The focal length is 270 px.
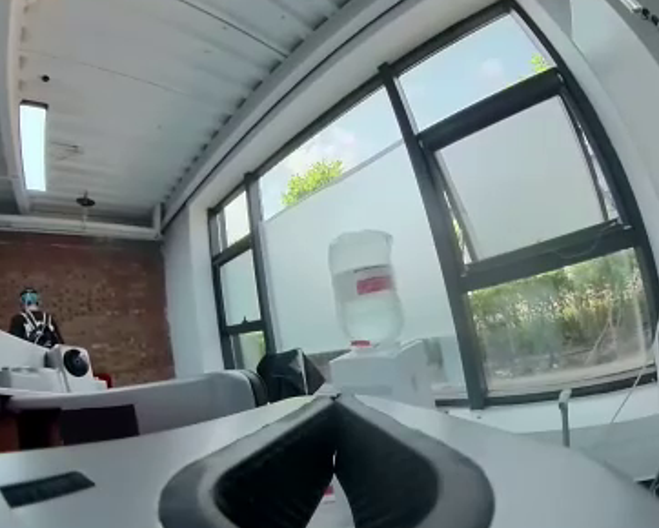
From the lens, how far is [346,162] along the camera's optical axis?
6.350 ft

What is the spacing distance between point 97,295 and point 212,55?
3045 millimetres

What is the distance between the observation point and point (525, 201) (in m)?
1.237

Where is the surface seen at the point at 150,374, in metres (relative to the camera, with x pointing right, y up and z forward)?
(-2.306, -1.418, 3.081)

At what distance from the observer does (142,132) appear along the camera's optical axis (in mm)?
2111

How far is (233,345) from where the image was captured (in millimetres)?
2895

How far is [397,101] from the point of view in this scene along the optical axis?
5.139 ft

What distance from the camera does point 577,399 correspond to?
89.7 centimetres

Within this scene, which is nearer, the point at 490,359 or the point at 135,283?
the point at 490,359

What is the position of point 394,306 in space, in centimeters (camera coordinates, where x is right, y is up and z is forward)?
(24.8, -16.6, 103.6)

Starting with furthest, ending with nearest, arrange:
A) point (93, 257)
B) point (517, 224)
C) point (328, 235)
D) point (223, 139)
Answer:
point (93, 257) → point (223, 139) → point (328, 235) → point (517, 224)

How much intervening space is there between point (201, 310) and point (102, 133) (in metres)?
2.014

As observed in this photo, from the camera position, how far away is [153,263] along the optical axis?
348.4 centimetres

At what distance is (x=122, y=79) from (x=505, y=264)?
277.3cm

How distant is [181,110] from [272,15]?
1.123 metres

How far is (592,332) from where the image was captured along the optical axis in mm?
984

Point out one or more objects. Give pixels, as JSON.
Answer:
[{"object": "windows", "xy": [527, 219]}, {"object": "water dispenser", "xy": [370, 328]}]
